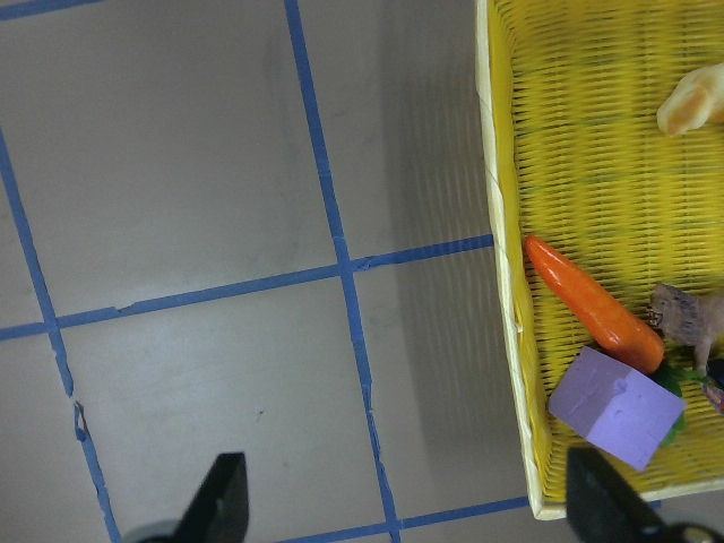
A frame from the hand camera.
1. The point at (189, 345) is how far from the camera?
17.1 inches
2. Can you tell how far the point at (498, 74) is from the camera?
14.0 inches
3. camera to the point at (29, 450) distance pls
17.7 inches
